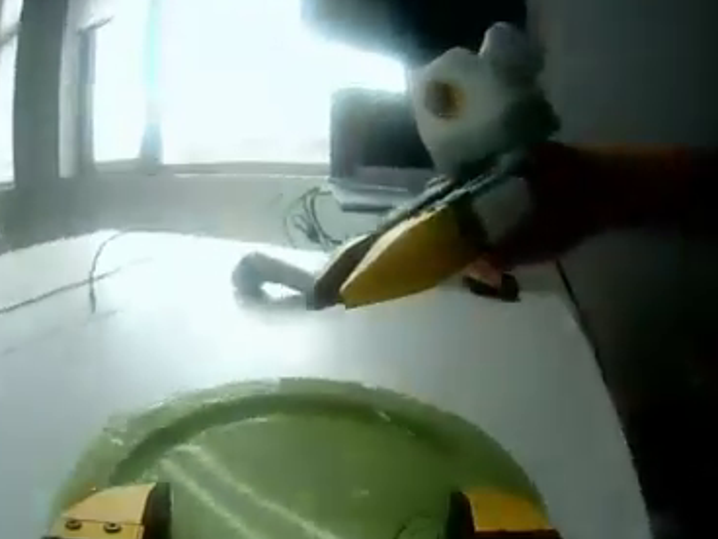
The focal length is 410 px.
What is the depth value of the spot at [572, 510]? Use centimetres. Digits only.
19.9
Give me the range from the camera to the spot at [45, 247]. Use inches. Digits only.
32.7
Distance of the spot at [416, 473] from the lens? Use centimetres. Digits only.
12.6
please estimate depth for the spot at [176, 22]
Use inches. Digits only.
56.7
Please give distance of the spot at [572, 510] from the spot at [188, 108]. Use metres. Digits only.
1.768
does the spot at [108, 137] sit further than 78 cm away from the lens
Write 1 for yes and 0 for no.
1
